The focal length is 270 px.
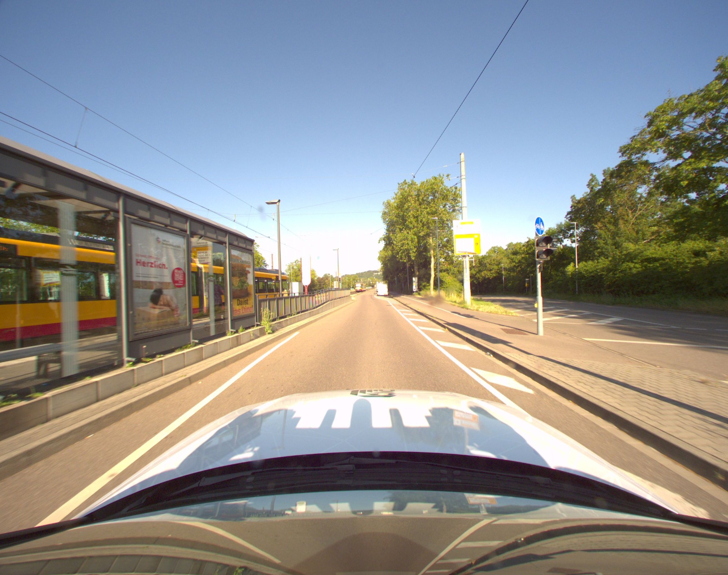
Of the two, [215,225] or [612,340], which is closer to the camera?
[215,225]

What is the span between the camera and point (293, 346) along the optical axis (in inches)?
288

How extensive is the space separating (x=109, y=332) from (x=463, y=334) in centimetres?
1303

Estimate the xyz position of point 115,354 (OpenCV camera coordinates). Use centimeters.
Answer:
(-438, 118, 471)

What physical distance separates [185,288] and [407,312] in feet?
44.4

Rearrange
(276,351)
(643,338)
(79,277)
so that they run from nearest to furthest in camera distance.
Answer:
(79,277) < (276,351) < (643,338)

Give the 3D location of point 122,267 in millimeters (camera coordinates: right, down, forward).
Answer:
(-3615, -271, 3988)

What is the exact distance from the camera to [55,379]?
3476mm

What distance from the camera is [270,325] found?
28.8ft

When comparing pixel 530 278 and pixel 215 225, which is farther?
pixel 530 278

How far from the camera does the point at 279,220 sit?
35.6 ft

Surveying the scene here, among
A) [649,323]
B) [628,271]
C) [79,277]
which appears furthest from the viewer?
[628,271]

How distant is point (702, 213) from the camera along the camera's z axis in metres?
13.8

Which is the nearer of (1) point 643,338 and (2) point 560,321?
(1) point 643,338

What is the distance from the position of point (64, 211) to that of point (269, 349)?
4635 millimetres

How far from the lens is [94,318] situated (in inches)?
370

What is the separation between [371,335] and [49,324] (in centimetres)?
966

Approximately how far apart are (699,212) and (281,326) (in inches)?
881

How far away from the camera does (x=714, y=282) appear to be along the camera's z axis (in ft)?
48.0

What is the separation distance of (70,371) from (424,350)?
6139mm

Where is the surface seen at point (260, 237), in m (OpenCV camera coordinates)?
(-8.39, -3.69, 21.00)

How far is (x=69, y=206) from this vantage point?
3.35m

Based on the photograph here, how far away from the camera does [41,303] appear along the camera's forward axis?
26.1 feet
